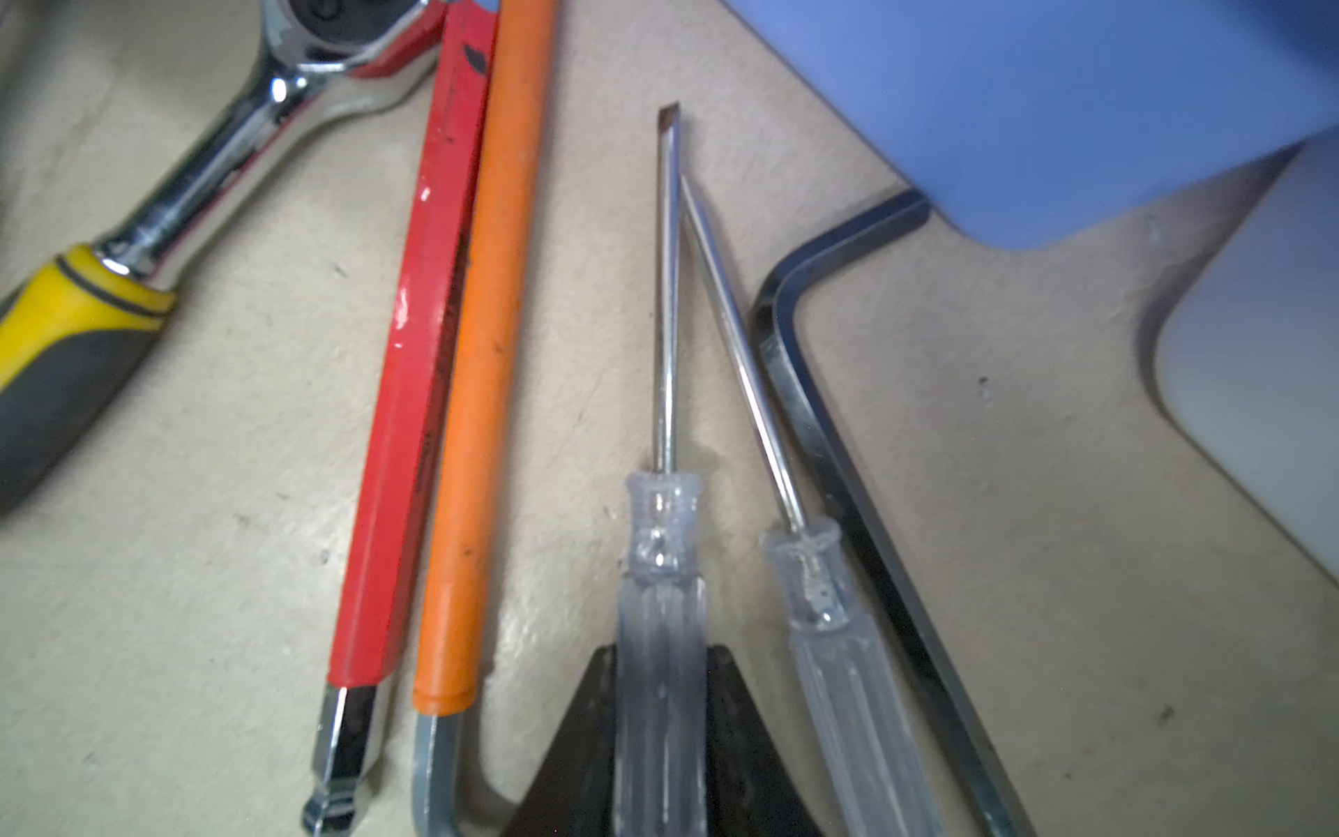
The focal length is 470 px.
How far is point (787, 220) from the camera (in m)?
0.104
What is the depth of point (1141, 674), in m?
0.102
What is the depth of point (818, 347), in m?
0.103
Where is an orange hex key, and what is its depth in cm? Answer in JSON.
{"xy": [523, 54], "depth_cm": 9.5}
